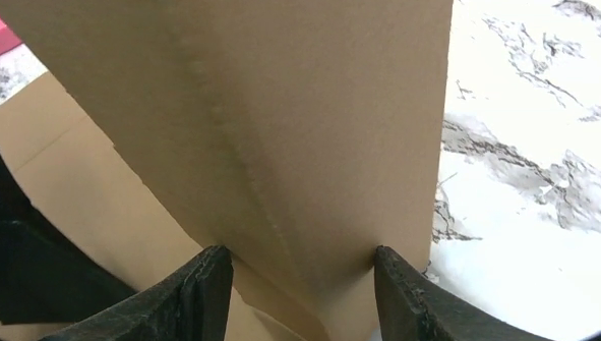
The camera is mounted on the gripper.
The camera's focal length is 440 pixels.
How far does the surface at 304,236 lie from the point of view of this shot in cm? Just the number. 10.8
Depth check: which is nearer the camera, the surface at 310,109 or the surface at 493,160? surface at 310,109
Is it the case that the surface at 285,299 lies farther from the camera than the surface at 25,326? No
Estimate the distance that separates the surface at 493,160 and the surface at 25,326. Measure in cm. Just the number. 27.7
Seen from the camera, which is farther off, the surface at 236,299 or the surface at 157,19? surface at 236,299
